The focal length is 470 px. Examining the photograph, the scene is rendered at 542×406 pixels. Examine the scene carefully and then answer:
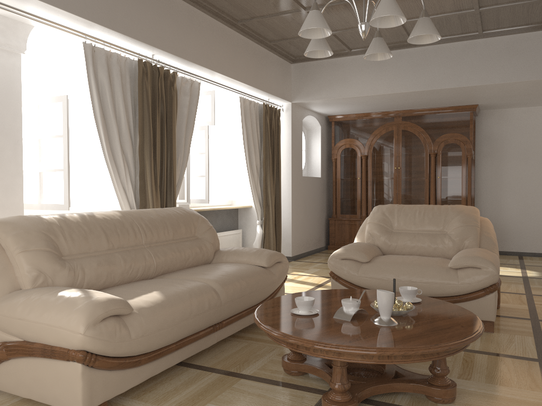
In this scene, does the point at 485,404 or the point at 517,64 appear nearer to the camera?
the point at 485,404

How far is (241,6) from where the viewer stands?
4749 millimetres

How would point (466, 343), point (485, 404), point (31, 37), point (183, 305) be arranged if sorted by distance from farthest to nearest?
point (31, 37), point (183, 305), point (485, 404), point (466, 343)

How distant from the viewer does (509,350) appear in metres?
3.03

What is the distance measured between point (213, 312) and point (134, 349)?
0.66 meters

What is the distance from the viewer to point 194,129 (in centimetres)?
560

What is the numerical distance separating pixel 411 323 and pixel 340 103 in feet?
16.5

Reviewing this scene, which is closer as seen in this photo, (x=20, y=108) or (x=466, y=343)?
(x=466, y=343)

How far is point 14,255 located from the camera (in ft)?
7.83

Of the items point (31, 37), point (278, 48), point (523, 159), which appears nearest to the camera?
point (31, 37)

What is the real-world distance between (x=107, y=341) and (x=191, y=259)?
4.75 ft

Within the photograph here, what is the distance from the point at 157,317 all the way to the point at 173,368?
1.72 feet

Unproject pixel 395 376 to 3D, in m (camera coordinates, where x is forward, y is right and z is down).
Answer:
(2.47, 0.65, 0.91)

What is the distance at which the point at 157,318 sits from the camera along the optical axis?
7.81 ft

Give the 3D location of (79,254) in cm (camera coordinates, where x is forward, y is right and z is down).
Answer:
(270, -110, 29)

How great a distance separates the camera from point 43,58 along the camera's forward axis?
4288 mm

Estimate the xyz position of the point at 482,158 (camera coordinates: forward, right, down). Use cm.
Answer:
(751, 338, -72)

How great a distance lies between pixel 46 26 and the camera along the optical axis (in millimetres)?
3599

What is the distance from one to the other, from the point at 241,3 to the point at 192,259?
2701mm

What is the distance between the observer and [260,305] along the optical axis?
2617mm

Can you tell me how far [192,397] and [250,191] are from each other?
4.92 meters

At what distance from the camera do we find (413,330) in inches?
85.0

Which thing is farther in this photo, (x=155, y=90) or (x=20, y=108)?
(x=155, y=90)
